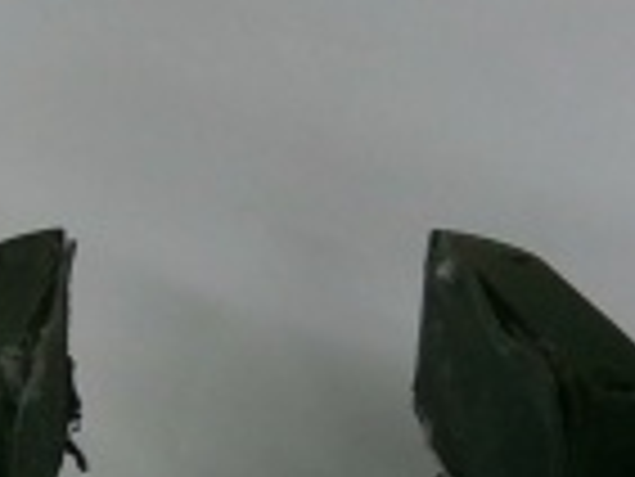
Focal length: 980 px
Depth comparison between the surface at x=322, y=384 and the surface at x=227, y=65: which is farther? surface at x=227, y=65
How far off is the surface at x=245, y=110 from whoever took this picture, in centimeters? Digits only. 17.7
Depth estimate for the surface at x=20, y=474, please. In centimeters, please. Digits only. 7.3
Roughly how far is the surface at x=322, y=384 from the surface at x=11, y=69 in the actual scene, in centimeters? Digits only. 8.7
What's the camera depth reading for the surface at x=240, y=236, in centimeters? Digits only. 16.5
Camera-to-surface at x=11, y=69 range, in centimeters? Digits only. 18.4
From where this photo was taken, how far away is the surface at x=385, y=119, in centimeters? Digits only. 17.4
